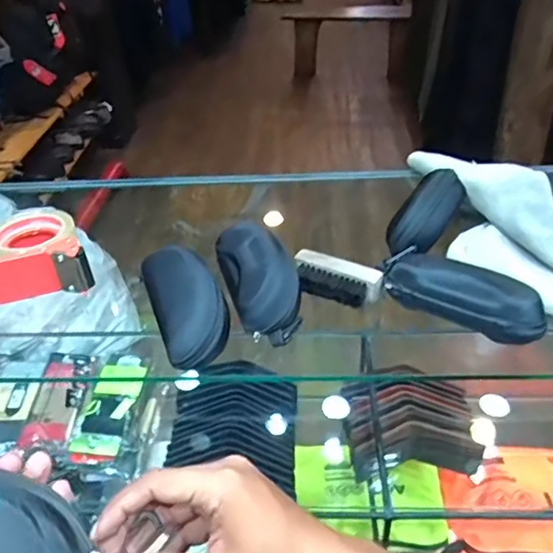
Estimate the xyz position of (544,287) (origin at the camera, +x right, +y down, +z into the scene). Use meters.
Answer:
(0.296, 0.012, 0.621)

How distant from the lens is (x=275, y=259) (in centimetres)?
55.9

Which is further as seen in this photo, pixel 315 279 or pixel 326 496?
pixel 326 496

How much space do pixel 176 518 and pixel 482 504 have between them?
86.0cm

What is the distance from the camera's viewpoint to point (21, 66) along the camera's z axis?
2313mm

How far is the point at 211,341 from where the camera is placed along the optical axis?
0.52 meters

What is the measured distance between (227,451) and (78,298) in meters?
1.21

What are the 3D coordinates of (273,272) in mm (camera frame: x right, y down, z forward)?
(-3, -4, 549)

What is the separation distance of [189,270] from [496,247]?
13.98 inches

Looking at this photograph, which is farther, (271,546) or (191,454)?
(191,454)

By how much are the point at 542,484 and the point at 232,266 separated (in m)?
0.80

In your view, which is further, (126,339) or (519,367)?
(519,367)

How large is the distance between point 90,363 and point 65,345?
84 millimetres

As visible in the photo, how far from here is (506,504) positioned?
102.5 centimetres

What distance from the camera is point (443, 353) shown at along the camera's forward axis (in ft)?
5.46

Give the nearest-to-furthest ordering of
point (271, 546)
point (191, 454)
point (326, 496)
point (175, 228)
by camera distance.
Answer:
point (271, 546), point (191, 454), point (326, 496), point (175, 228)

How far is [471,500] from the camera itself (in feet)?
3.42

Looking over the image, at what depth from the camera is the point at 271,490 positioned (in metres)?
0.33

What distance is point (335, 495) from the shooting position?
40.75 inches

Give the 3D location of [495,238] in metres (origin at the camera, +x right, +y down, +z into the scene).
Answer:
(0.255, -0.044, 0.655)

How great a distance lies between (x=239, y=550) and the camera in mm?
303

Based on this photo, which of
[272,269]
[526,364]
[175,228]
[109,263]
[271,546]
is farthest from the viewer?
[175,228]

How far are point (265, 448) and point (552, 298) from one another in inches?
19.81
